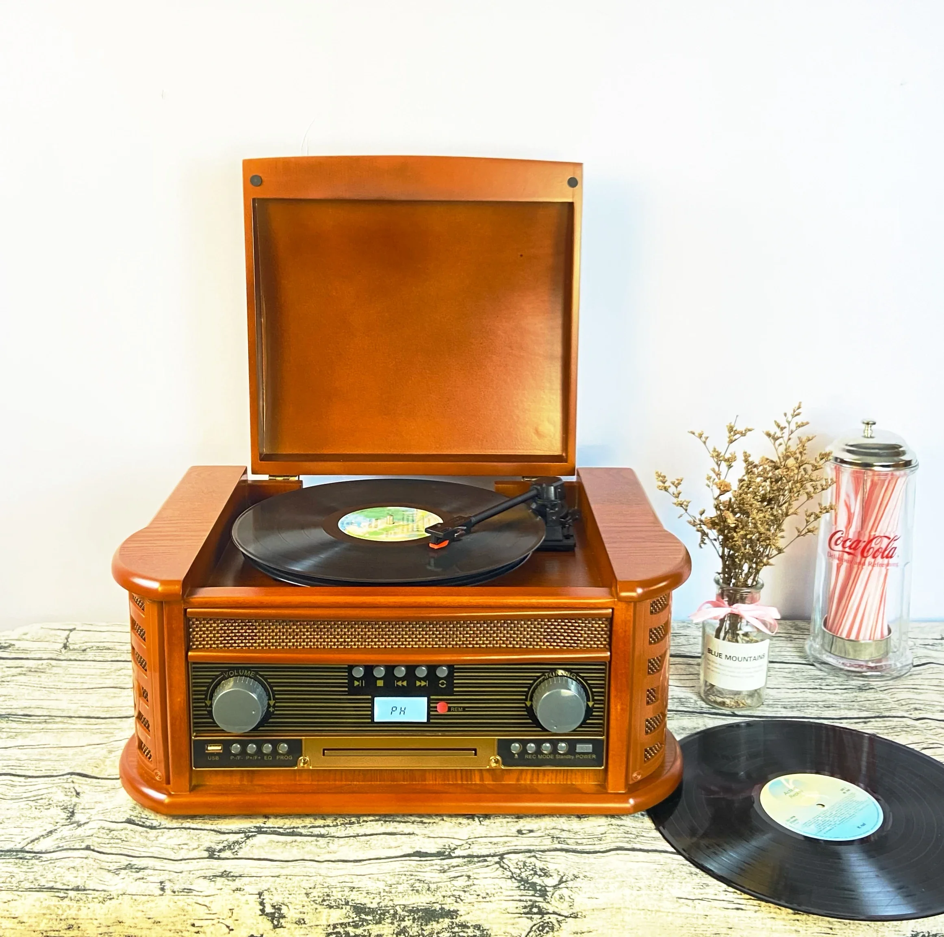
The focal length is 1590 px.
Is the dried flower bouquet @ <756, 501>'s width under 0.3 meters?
Yes
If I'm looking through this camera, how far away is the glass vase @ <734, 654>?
1.50 meters
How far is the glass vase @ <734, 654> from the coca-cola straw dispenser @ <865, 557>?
0.19 meters
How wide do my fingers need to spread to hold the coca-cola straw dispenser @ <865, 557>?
0.09 meters
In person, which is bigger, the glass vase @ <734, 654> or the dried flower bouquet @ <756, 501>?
The dried flower bouquet
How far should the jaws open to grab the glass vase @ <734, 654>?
0.06 meters
